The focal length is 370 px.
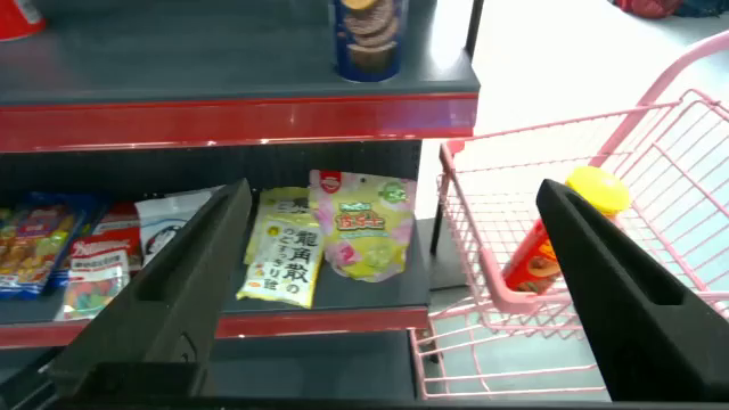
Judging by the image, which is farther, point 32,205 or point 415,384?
point 415,384

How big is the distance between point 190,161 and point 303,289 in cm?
36.2

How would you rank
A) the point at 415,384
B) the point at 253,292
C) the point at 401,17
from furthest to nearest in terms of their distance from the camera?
the point at 415,384 > the point at 253,292 > the point at 401,17

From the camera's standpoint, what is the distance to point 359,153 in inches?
30.40

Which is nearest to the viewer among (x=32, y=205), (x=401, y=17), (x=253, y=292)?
(x=401, y=17)

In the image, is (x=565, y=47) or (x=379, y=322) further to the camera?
(x=565, y=47)

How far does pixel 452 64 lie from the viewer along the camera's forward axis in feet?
1.171

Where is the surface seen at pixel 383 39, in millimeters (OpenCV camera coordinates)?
(16, -135, 309)

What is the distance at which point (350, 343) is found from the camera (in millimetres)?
998

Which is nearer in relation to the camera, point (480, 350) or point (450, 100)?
point (450, 100)

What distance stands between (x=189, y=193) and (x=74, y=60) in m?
0.388

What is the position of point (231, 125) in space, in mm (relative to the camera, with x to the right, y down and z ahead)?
(-118, -71, 340)

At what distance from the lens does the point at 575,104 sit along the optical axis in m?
2.065

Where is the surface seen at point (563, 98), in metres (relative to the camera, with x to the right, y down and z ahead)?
(1.111, -0.592, 2.099)

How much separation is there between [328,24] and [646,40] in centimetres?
296.5

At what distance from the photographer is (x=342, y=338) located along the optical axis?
3.287ft

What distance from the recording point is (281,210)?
767 mm

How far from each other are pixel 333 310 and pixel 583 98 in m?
2.081

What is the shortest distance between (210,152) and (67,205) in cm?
32.0

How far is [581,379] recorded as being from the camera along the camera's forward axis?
1022mm

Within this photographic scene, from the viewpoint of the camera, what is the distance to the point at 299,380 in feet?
3.110

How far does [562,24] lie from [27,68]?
3108 mm

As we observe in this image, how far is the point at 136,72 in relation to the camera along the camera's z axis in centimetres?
36.9
